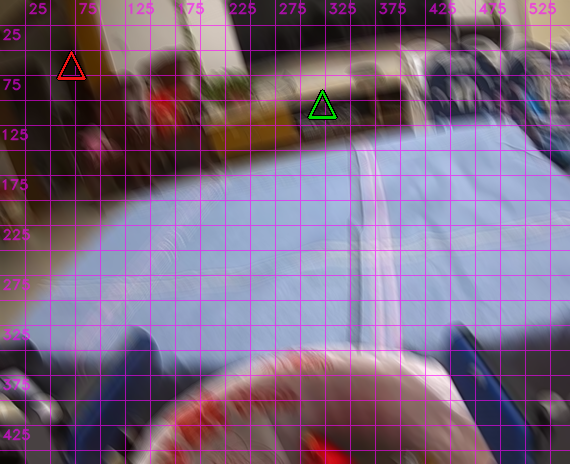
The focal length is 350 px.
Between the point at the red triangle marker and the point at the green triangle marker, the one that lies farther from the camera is the point at the red triangle marker.
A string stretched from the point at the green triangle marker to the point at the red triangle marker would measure 4.1 meters.
